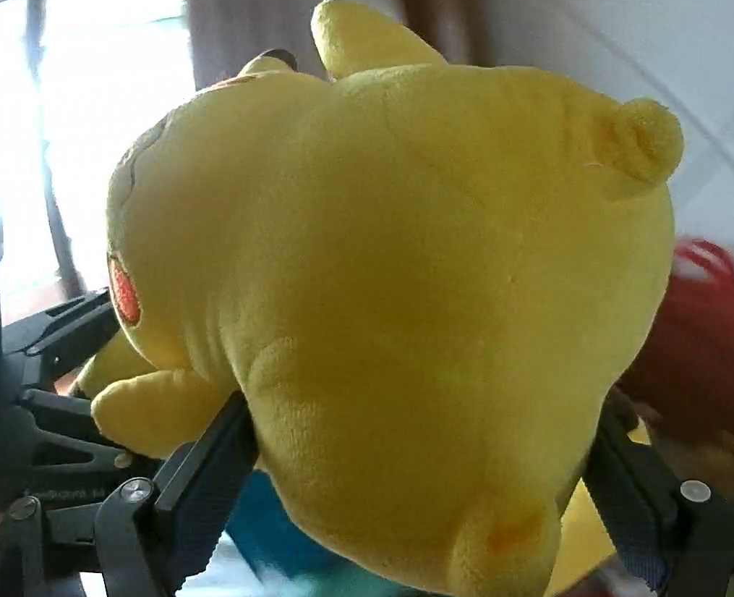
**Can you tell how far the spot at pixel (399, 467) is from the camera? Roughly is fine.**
approximately 0.09 meters

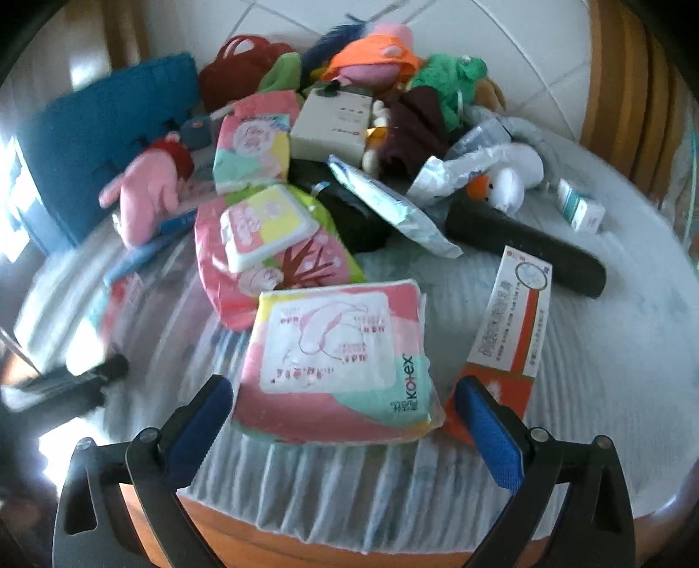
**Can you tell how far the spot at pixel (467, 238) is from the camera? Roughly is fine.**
approximately 0.19 meters

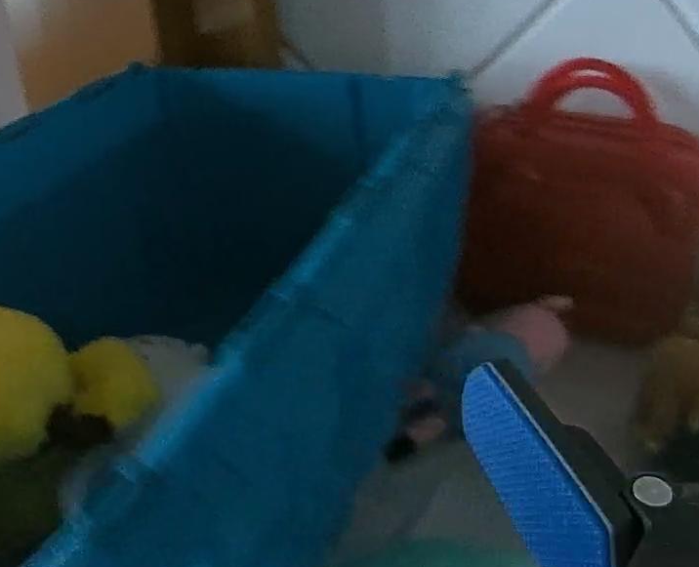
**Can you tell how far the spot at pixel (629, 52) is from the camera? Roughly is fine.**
approximately 0.61 meters

